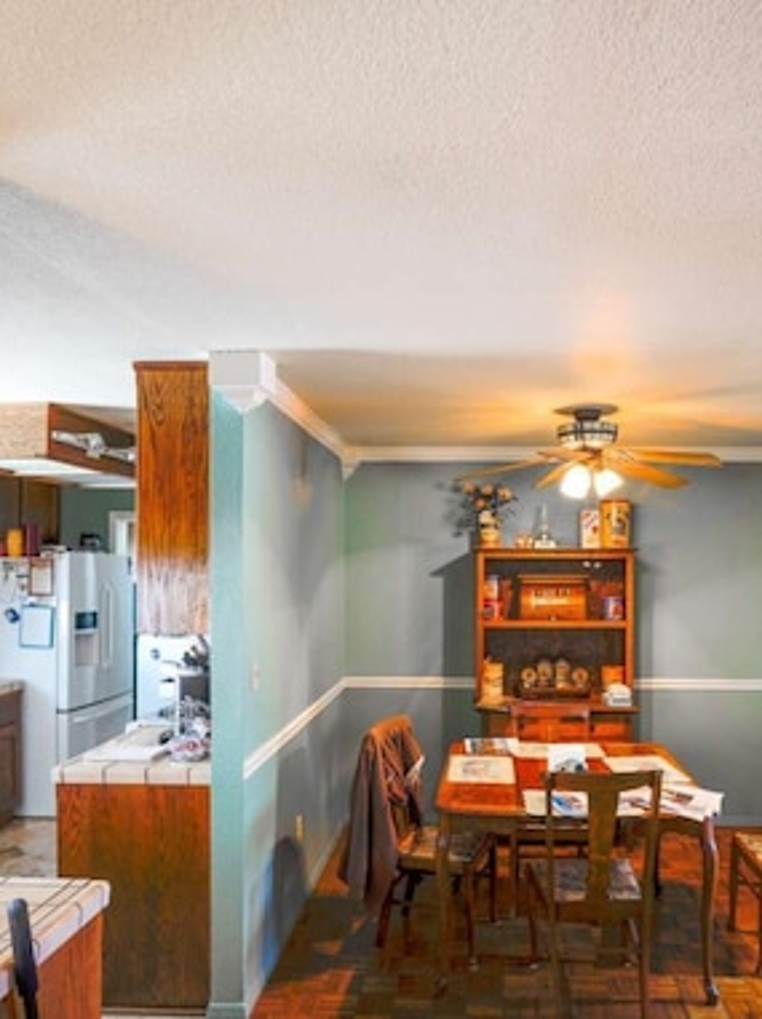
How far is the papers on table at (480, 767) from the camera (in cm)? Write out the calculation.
Endpoints: (445, 769), (514, 771)
Actual span ≈ 30.7 cm
Span in the image = √((514 - 445)² + (771 - 769)²) = 69 px
Focal length ≈ 800 px
Distance from the camera = focal length · actual span / span in the image = 800 · 30.7 / 69 = 355.9 cm
